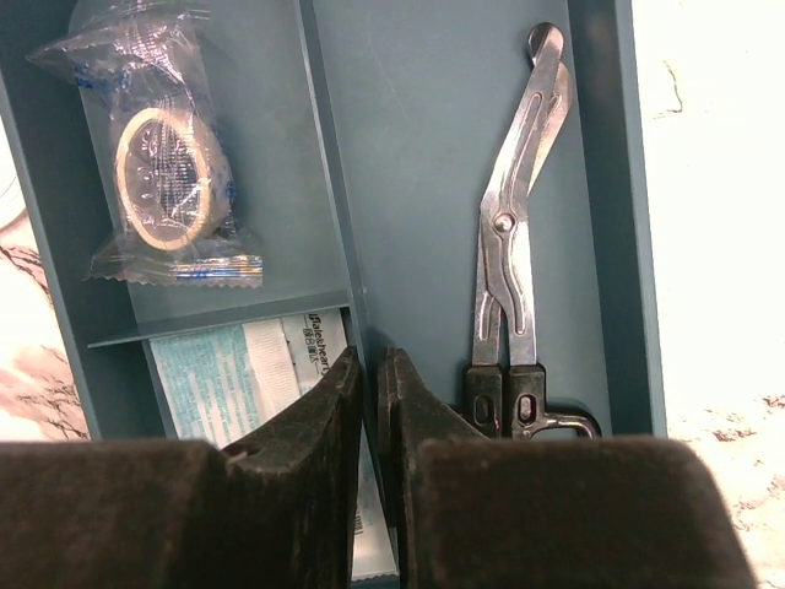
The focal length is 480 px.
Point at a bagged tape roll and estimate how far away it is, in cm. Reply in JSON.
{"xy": [173, 177], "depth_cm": 12.9}
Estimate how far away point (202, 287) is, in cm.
14.9
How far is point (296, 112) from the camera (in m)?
0.142
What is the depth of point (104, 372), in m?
0.137
